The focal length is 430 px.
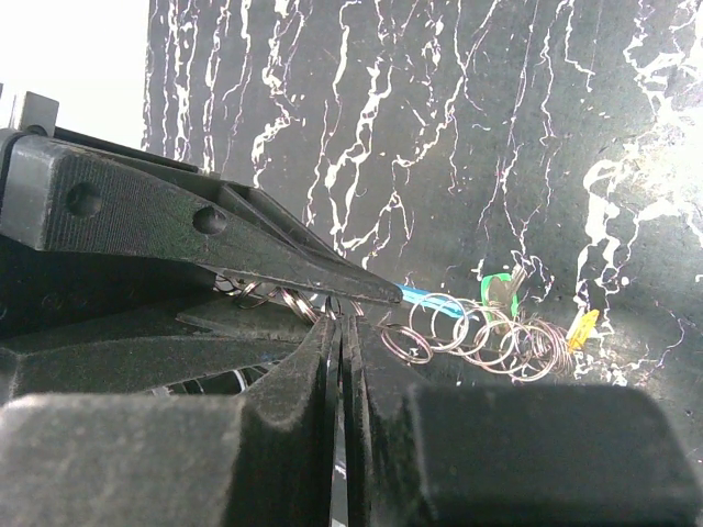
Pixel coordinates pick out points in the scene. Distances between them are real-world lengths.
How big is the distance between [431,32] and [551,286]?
0.21 meters

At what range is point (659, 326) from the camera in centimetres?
24.9

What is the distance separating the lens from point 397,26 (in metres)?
0.34

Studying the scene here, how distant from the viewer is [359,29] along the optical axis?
1.201 ft

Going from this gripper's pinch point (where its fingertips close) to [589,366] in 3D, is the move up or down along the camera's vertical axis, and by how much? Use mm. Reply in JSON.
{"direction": "down", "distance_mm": 46}

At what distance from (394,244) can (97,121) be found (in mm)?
469

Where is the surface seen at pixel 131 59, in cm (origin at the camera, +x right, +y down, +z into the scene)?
(-30.1, -28.3, 58.3)

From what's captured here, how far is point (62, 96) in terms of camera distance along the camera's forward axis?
537 mm

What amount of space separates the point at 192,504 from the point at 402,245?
0.33 metres

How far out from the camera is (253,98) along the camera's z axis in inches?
17.74

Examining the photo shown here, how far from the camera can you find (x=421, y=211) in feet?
1.11

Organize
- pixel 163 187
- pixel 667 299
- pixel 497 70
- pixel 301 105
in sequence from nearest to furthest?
1. pixel 163 187
2. pixel 667 299
3. pixel 497 70
4. pixel 301 105

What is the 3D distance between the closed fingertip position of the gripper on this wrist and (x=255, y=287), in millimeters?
28

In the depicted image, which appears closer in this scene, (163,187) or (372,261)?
(163,187)

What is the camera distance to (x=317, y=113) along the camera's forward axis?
397mm

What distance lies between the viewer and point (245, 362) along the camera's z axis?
0.462 ft

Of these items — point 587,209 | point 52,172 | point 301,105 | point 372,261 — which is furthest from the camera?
point 301,105

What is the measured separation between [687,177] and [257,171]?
0.36 metres

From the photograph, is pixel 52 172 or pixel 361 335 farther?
pixel 361 335

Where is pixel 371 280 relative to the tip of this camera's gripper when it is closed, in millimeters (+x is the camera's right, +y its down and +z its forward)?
(15, -12, 6)

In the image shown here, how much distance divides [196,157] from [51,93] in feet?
0.67

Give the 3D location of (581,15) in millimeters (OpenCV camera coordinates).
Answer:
(143, -157, 266)

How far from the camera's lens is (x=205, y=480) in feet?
0.10

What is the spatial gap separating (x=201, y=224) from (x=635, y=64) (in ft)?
0.88

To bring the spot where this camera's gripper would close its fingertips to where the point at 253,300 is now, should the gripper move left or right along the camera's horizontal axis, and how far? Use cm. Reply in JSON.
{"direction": "left", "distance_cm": 2.7}

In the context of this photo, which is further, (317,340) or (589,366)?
(589,366)

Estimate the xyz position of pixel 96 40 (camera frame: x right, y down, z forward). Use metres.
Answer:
(-0.330, -0.293, 0.550)
